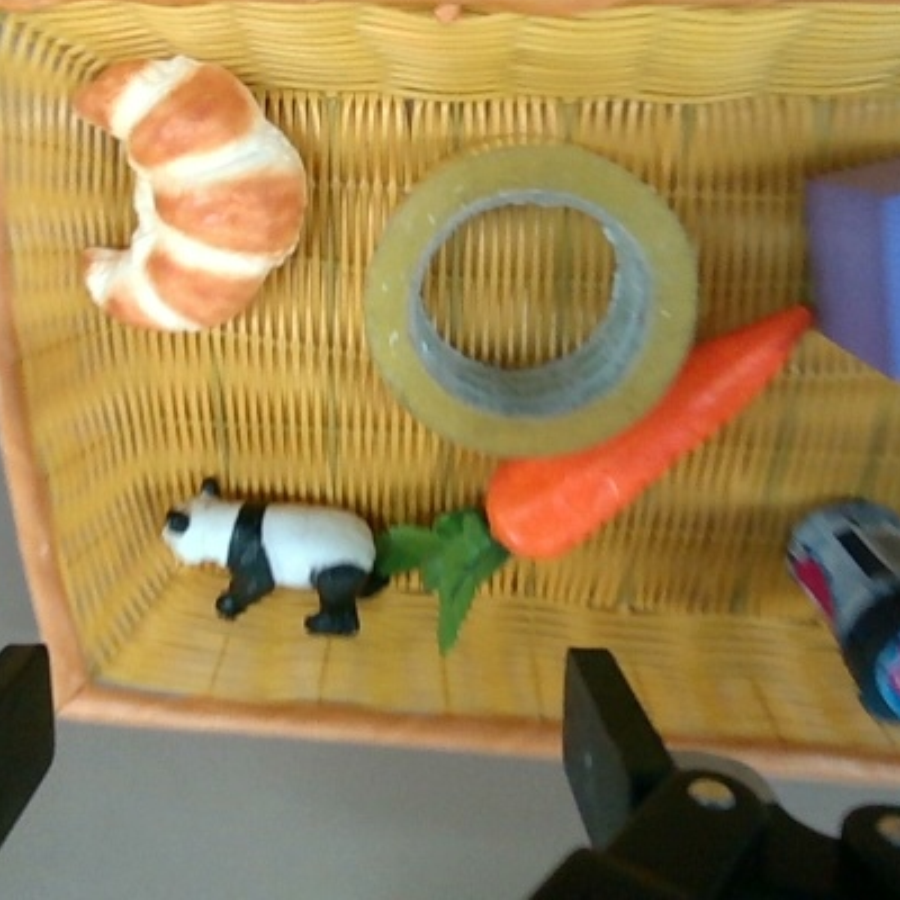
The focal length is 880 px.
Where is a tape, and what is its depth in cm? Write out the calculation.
Location: (559, 406)
Edges: (365, 301), (696, 301)
Apparent size = 696 − 365 = 331 px
Actual size ≈ 11.1 cm
Distance from the camera = focal length × actual size / apparent size = 880 × 11.1 / 331 = 29.5 cm
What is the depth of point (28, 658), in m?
0.14
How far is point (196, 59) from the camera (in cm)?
30.2
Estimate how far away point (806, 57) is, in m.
0.28
